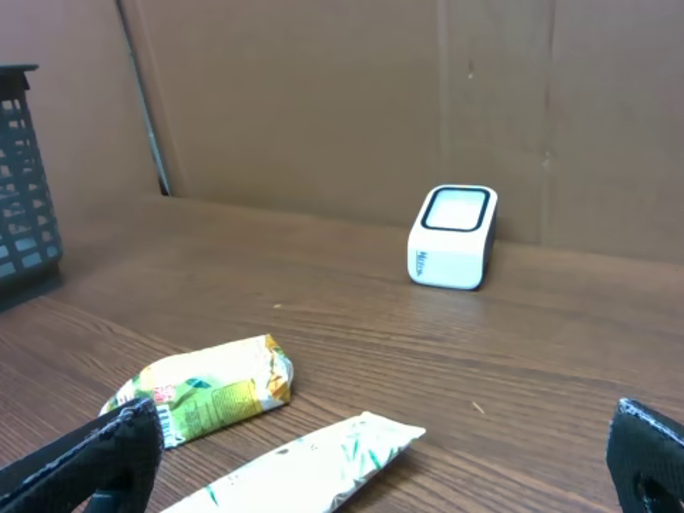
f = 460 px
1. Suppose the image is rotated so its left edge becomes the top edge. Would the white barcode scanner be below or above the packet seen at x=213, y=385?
Below
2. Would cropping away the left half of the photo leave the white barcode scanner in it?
Yes
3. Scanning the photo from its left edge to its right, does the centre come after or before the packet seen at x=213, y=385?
After
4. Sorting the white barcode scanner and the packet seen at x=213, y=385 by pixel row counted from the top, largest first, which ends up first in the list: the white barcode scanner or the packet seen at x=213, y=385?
The packet
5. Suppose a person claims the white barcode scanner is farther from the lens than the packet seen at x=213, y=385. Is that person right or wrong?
Right
